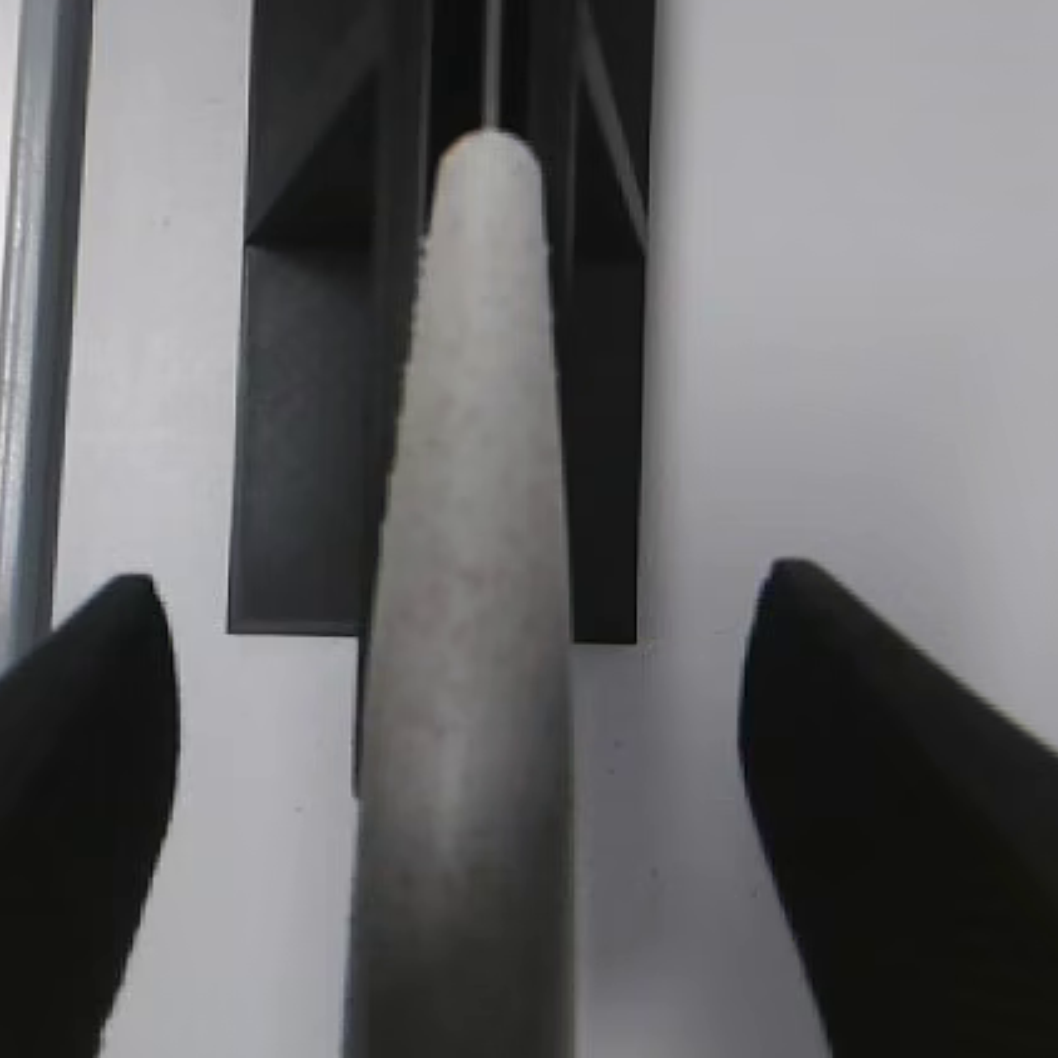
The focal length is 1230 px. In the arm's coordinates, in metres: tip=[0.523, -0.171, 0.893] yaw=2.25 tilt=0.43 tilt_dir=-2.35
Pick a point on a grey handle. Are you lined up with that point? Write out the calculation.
Grey handle: pixel (475, 605)
Spot straight below the gripper: (466, 668)
Offset right in the picture ≈ 0.001 m
Offset up in the picture ≈ 0.009 m
Picture right, in the arm's axes = (cos(yaw), sin(yaw)) = (cos(2.25), sin(2.25)) = (-0.628, 0.778)
Picture up, in the arm's axes = (-sin(yaw), cos(yaw)) = (-0.778, -0.628)
Move = offset right * picture right + offset up * picture up = 0.001 * (-0.628, 0.778) + 0.009 * (-0.778, -0.628) = (-0.008, -0.005) m
New position = tip + move = (0.523, -0.171) + (-0.008, -0.005) = (0.515, -0.176) m
Distance to move = sqrt((-0.008)^2 + (-0.005)^2) = 0.009 m
Lined up (within 0.02 m)? 0.009 < 0.02, so yes
